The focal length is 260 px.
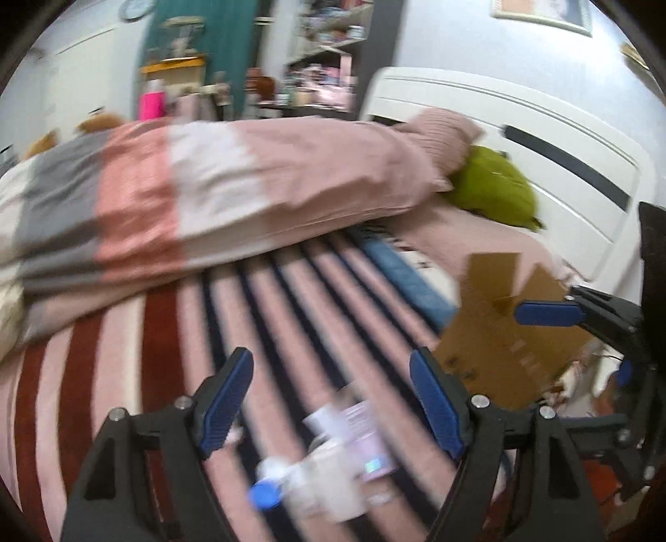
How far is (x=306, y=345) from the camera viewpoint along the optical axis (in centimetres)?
34.4

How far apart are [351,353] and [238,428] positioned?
18.1 centimetres

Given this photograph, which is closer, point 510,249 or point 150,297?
point 150,297

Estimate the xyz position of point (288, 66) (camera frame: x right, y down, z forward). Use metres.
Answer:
(-0.450, -2.267, 1.949)

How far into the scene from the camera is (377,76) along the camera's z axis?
3.601ft

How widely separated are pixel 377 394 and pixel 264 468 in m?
0.165

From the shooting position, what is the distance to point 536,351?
0.282 metres

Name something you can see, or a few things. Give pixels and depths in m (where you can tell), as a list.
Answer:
- green plush (491, 192): 0.584 m
- blue cap (267, 494): 0.172 m
- white cup (337, 484): 0.182 m
- white headboard (541, 138)
- pink pillow (441, 129): 0.530 m
- striped bedspread (167, 342): 0.298 m

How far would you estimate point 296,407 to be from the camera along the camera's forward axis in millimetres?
270

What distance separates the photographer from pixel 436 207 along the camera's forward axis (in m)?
0.646

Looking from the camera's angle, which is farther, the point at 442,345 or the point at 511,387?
the point at 442,345

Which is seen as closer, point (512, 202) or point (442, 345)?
point (442, 345)

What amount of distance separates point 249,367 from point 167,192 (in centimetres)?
39.9

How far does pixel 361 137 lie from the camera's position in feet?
1.713

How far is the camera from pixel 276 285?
437mm

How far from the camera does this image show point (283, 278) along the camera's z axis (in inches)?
17.88

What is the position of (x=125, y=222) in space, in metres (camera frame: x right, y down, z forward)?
(-0.335, -0.096, 0.308)

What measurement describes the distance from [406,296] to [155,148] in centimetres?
58.5
